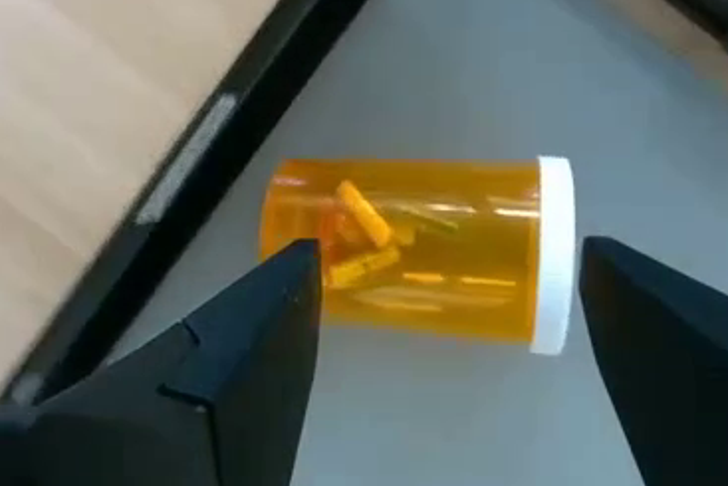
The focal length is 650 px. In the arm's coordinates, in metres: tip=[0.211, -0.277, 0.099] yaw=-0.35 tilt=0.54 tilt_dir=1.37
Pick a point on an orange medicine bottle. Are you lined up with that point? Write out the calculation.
Orange medicine bottle: pixel (419, 254)
Where the gripper would land: (466, 275)
Error right in the image ≈ -0.010 m
Error up in the image ≈ 0.004 m
Image right, in the arm's axes = (cos(yaw), sin(yaw)) = (cos(-0.35), sin(-0.35)) = (0.939, -0.343)
Image up, in the arm's axes = (-sin(yaw), cos(yaw)) = (0.343, 0.939)
Move = error right * image right + error up * image up = -0.010 * (0.939, -0.343) + 0.004 * (0.343, 0.939) = (-0.008, 0.007) m
Goal = tip + move = (0.211, -0.277) + (-0.008, 0.007) = (0.203, -0.270) m
Length of the move = sqrt((-0.008)^2 + 0.007^2) = 0.011 m
Lined up (within 0.02 m)? 0.011 < 0.02, so yes
